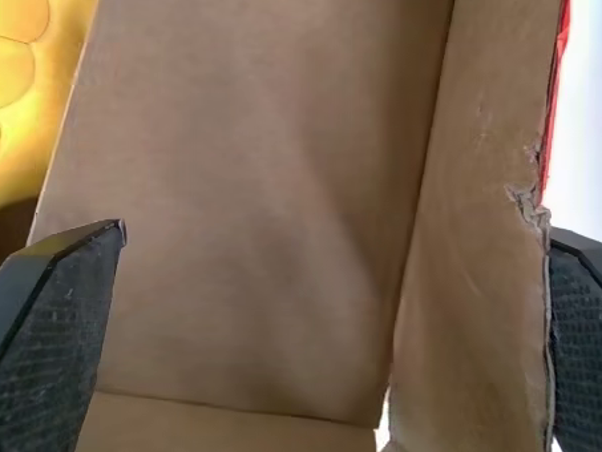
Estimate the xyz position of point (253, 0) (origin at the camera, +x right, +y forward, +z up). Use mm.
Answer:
(-14, 148, 65)

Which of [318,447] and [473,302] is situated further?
[318,447]

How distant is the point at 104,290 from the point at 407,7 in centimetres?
12.6

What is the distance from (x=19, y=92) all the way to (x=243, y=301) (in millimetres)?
86

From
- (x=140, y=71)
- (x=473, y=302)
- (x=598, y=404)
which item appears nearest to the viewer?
(x=598, y=404)

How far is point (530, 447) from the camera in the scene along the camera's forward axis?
8.0cm

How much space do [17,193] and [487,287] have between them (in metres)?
0.14

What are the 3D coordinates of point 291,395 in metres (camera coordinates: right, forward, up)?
(-0.003, 0.159, -0.050)

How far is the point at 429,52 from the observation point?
0.16 meters

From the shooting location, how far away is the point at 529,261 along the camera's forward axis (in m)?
0.08

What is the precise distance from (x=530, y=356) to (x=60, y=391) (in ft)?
0.23

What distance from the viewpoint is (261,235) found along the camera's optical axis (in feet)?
0.50

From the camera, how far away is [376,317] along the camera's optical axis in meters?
0.16

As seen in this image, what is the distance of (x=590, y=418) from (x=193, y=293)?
0.334 feet

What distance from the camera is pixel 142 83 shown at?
0.449ft

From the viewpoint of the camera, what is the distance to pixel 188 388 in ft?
0.49

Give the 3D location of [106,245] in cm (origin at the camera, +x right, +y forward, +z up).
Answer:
(-3.6, 9.8, -0.4)

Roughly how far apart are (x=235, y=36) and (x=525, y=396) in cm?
11.6

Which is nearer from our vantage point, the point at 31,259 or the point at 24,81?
the point at 31,259

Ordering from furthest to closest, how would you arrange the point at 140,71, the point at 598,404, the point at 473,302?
the point at 140,71, the point at 473,302, the point at 598,404

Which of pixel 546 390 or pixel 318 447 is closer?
pixel 546 390

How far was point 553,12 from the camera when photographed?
0.271ft

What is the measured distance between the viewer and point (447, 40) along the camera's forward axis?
163 mm
